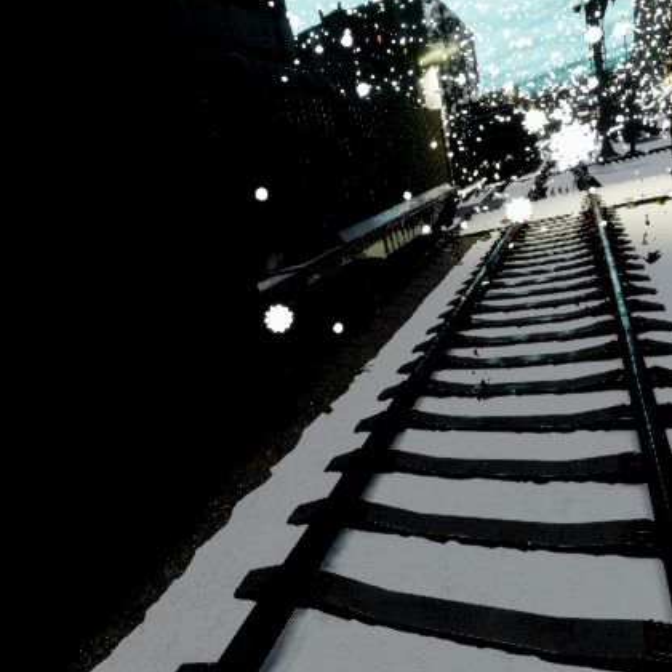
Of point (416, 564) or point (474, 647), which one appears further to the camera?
point (416, 564)

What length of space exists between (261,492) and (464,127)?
162 feet

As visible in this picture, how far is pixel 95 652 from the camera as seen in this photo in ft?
10.9

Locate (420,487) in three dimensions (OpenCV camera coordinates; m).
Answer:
(0.67, 1.22, 4.17)

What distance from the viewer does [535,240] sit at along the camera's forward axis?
1344 centimetres

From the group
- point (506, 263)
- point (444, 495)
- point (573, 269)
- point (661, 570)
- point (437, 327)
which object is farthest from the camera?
point (506, 263)

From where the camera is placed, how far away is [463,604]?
2930mm

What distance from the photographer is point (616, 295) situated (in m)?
6.79

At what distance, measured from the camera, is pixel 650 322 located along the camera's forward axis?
20.2ft

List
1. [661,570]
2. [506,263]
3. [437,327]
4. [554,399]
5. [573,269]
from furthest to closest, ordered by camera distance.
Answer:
[506,263]
[573,269]
[437,327]
[554,399]
[661,570]

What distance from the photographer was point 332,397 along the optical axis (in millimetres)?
6719

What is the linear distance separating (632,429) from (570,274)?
557 centimetres

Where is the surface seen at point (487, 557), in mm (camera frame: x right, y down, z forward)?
(949, 1409, 3313)

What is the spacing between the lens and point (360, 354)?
809cm

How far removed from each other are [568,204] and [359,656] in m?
18.3

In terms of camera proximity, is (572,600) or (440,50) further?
(440,50)

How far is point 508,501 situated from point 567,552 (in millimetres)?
637

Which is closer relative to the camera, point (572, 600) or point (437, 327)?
point (572, 600)

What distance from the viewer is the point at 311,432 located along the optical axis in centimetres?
585

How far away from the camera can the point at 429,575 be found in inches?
129

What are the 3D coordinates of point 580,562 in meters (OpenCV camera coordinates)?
(1.42, 1.33, 3.11)

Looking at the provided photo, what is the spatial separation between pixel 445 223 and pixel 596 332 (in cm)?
1153

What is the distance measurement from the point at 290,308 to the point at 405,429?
13.4 feet
